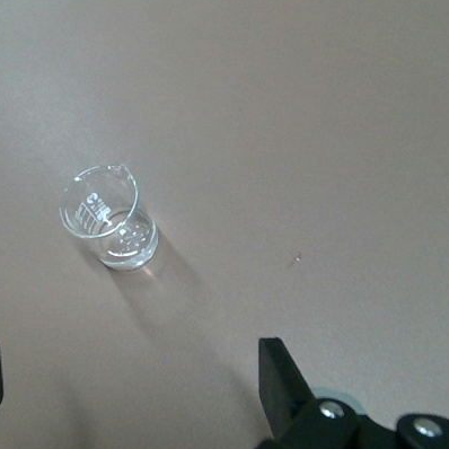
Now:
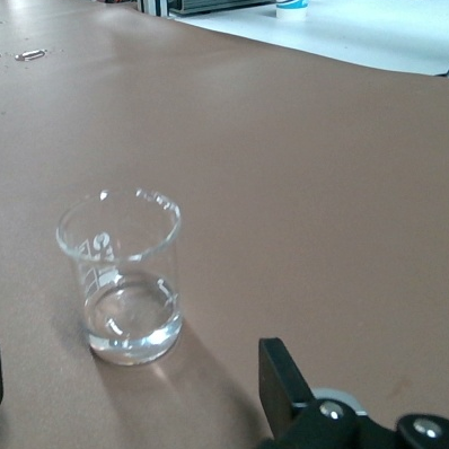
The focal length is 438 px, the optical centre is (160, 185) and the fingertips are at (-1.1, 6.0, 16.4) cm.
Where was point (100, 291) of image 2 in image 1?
[100, 223]
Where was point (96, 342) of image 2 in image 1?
[105, 261]
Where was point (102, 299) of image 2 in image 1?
[102, 229]
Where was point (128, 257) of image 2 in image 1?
[114, 208]
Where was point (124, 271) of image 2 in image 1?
[113, 212]
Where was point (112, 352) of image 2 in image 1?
[117, 265]
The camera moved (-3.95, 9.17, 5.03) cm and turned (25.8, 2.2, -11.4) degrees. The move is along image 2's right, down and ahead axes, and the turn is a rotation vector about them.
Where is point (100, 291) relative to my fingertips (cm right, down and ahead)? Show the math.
Same point in image 1: (100, 223)
Lens distortion: small
Corrected for the turn = (100, 223) rotated by (-25.8, -2.2, 11.4) degrees = (43, 427)
Disparity in y = 427 − 291 = 136 px
Pixels from centre = 427 − 185 = 242 px
Depth = (focal length × move down − pixels from centre × move ahead) / disparity = (438 × 9.17 − 242 × 5.03) / 136 = (4016.46 − 1217.26) / 136 = 2799.2 / 136 = 20.6 cm
Right of the camera = (x − centre x) × depth / focal length = (100 − 160) × 20.6 / 438 = -2.8 cm
Down from the camera = (y − centre y) × depth / focal length = (291 − 185) × 20.6 / 438 = 5.0 cm
Offset = (right, down, depth) − fingertips = (-2.8, 5.0, 20.6) − (-1.1, 6.0, 16.4) = (-1.7, -1.0, 4.2) cm
Between the fingers? no
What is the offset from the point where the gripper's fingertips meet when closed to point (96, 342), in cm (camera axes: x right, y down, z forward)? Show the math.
Same point in image 1: (105, 261)
Lens distortion: small
Corrected for the turn = (105, 261) rotated by (-25.8, -2.2, 11.4) degrees = (35, 480)
Disparity in y = 480 − 342 = 138 px
Pixels from centre = 480 − 185 = 295 px
Depth = (focal length × move down − pixels from centre × move ahead) / disparity = (438 × 9.17 − 295 × 5.03) / 138 = (4016.46 − 1483.85) / 138 = 2532.61 / 138 = 18.4 cm
Right of the camera = (x − centre x) × depth / focal length = (96 − 160) × 18.4 / 438 = -2.7 cm
Down from the camera = (y − centre y) × depth / focal length = (342 − 185) × 18.4 / 438 = 6.6 cm
Offset = (right, down, depth) − fingertips = (-2.7, 6.6, 18.4) − (-1.1, 6.0, 16.4) = (-1.6, 0.6, 2.0) cm
Between the fingers? no
